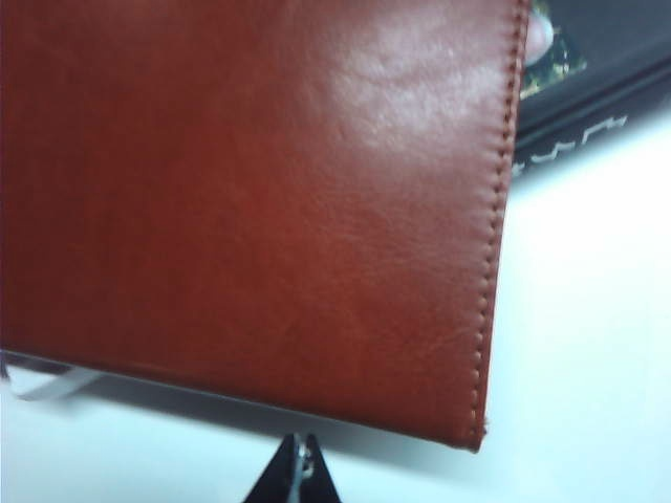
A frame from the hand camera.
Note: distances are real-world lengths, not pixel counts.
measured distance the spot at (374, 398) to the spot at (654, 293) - 95 millimetres
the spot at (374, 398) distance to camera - 114 millimetres
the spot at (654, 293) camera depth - 145 millimetres
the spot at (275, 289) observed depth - 127 millimetres
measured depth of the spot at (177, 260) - 134 millimetres
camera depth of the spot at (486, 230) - 116 millimetres
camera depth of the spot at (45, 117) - 140 millimetres
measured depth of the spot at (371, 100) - 128 millimetres
